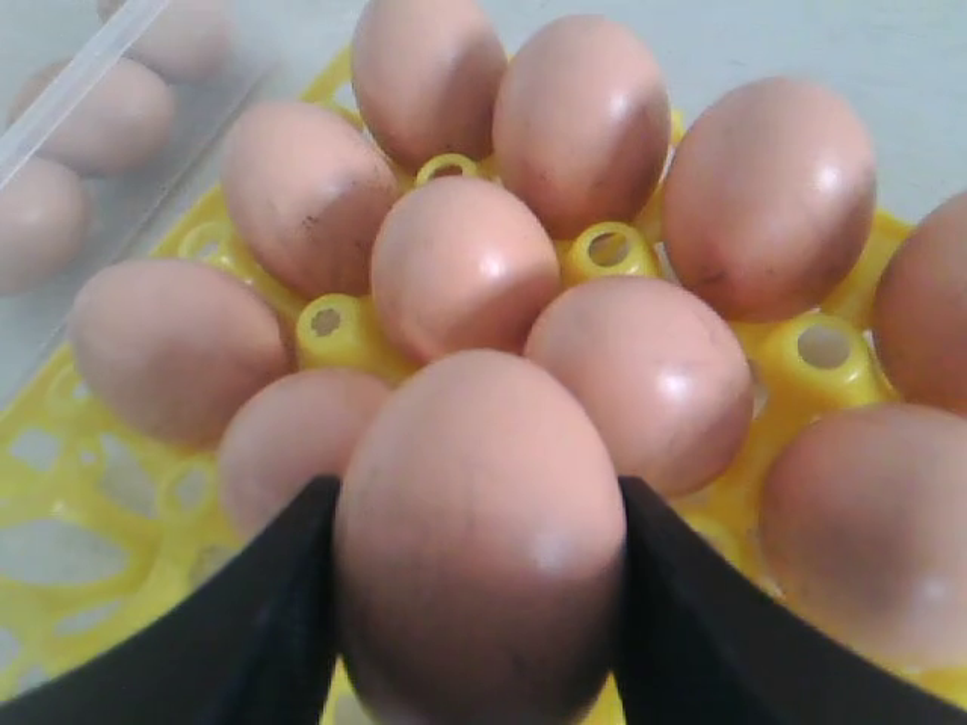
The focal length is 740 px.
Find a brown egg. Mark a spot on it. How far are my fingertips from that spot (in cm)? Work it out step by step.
Where the fingertips would meet: pixel (477, 528), depth ~ 12.0 cm
Brown egg: pixel (481, 529), depth ~ 9.0 cm
Forward = object depth - fingertip depth = 9.0 - 12.0 = -3.0 cm
Right of the fingertips ~ 0.1 cm
Down from the fingertips ~ -0.8 cm
Total distance = sqrt(forward**2 + right**2 + down**2) = sqrt((-3.0)**2 + 0.1**2 + (-0.8)**2) = 3.1 cm
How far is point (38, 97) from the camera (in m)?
0.223
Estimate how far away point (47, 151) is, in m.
0.226
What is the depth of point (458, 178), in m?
0.157
